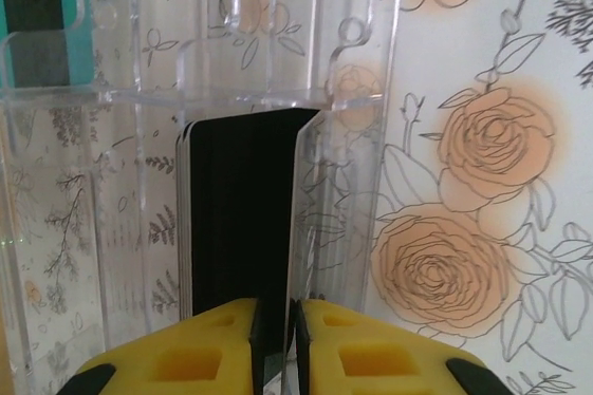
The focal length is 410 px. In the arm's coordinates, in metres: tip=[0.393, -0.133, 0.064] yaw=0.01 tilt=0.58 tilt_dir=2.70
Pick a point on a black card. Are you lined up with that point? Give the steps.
Black card: pixel (243, 220)
Where the gripper would land: (352, 246)
Offset right in the image ≈ -0.013 m
Offset up in the image ≈ 0.020 m
Image right, in the arm's axes = (cos(yaw), sin(yaw)) = (cos(0.01), sin(0.01)) = (1.000, 0.010)
Image up, in the arm's axes = (-sin(yaw), cos(yaw)) = (-0.010, 1.000)
Move = offset right × image right + offset up × image up = -0.013 × (1.000, 0.010) + 0.020 × (-0.010, 1.000) = (-0.013, 0.020) m
New position = tip + move = (0.393, -0.133) + (-0.013, 0.020) = (0.380, -0.113) m
Length of the move = √((-0.013)² + 0.020²) = 0.024 m
Lined up (within 0.02 m)? 0.024 ≥ 0.02, so no
